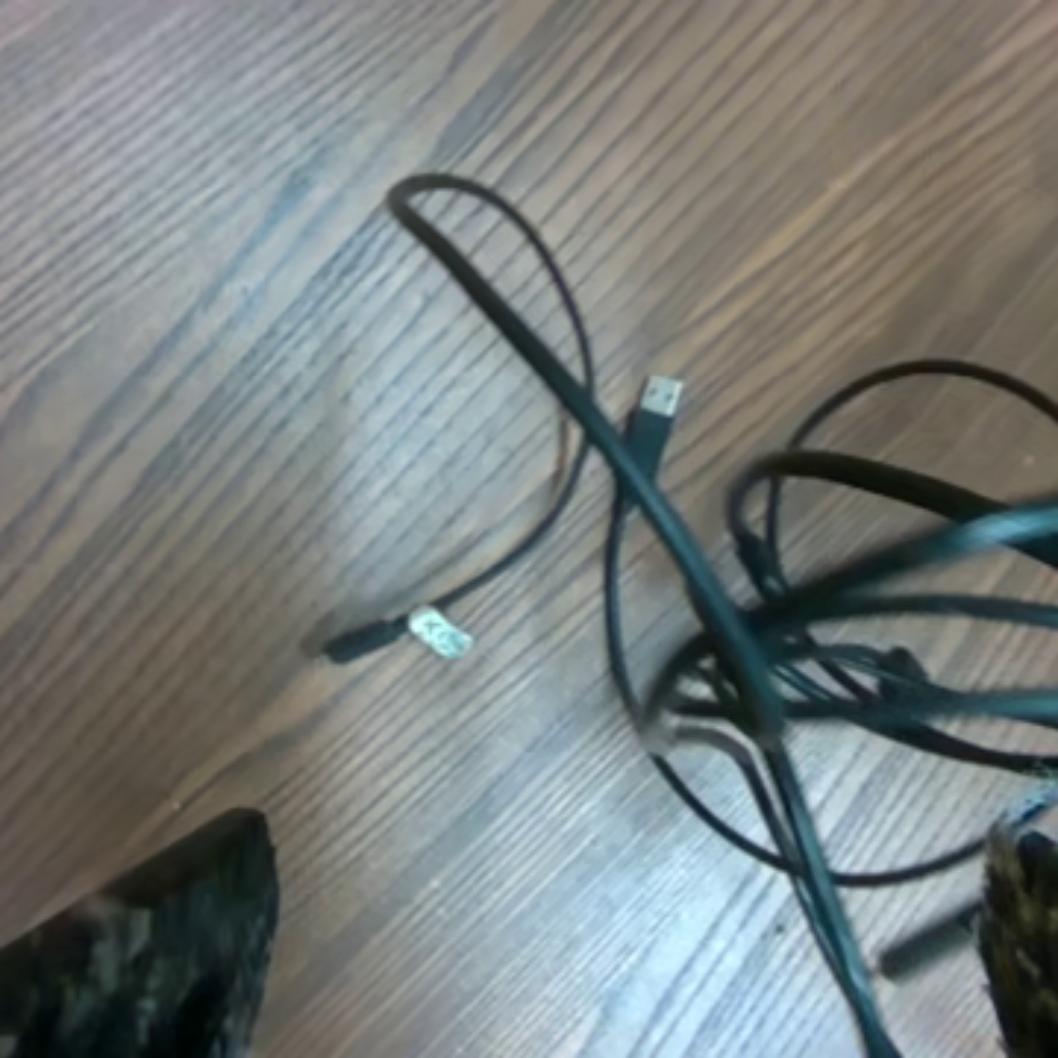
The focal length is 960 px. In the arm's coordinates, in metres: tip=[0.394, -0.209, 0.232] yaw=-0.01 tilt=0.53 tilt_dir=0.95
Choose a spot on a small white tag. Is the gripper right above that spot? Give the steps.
Small white tag: at (448, 642)
Where the gripper would land: (414, 612)
Offset right in the image ≈ 0.011 m
Offset up in the image ≈ -0.010 m
Image right, in the arm's axes = (cos(yaw), sin(yaw)) = (cos(-0.01), sin(-0.01)) = (1.000, -0.010)
Image up, in the arm's axes = (-sin(yaw), cos(yaw)) = (0.010, 1.000)
Move = offset right * image right + offset up * image up = 0.011 * (1.000, -0.010) + (-0.010) * (0.010, 1.000) = (0.011, -0.010) m
Target = tip + move = (0.394, -0.209) + (0.011, -0.010) = (0.405, -0.219) m
Distance to move = sqrt(0.011^2 + (-0.010)^2) = 0.015 m
Lined up (within 0.02 m)? 0.015 < 0.02, so yes
